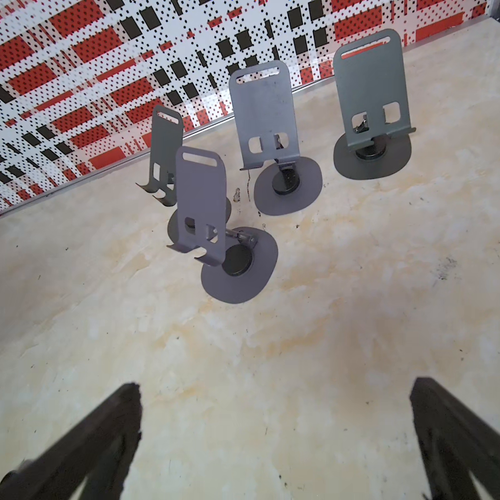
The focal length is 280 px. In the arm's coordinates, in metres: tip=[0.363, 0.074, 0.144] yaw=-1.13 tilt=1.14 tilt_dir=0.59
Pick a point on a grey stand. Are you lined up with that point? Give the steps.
Grey stand: pixel (378, 66)
Where the gripper would land if lowered straight down: (333, 438)
Error right in the picture ≈ 0.088 m
Error up in the picture ≈ 0.245 m
Picture right, in the arm's axes = (cos(yaw), sin(yaw)) = (cos(-1.13), sin(-1.13)) = (0.427, -0.904)
Picture up, in the arm's axes = (-sin(yaw), cos(yaw)) = (0.904, 0.427)
Move = error right × picture right + error up × picture up = 0.088 × (0.427, -0.904) + 0.245 × (0.904, 0.427) = (0.259, 0.025) m
New position = tip + move = (0.363, 0.074) + (0.259, 0.025) = (0.622, 0.099) m
Length of the move = √(0.259² + 0.025²) = 0.260 m
Lined up (within 0.02 m)? 0.260 ≥ 0.02, so no
